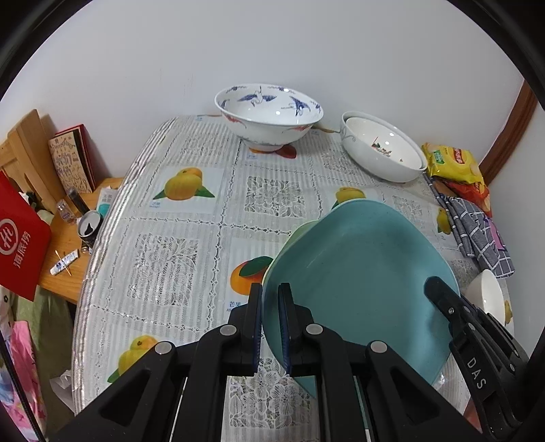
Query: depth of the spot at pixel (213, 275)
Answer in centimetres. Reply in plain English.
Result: Relative to the camera, the spot at pixel (213, 275) sits at a depth of 21.7 cm.
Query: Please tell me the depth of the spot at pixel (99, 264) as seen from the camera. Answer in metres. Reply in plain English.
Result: Measured from the camera, the spot at pixel (99, 264) is 0.196 m away.
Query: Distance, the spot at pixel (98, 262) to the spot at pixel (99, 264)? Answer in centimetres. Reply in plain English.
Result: The spot at pixel (98, 262) and the spot at pixel (99, 264) are 0.5 cm apart.
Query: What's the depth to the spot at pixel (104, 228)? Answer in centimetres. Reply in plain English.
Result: The distance from the camera to the spot at pixel (104, 228) is 22.3 cm.
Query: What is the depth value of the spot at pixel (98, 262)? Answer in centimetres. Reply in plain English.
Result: Seen from the camera, the spot at pixel (98, 262) lies at a depth of 19.7 cm.
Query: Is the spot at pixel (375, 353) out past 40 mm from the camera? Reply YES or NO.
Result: YES.
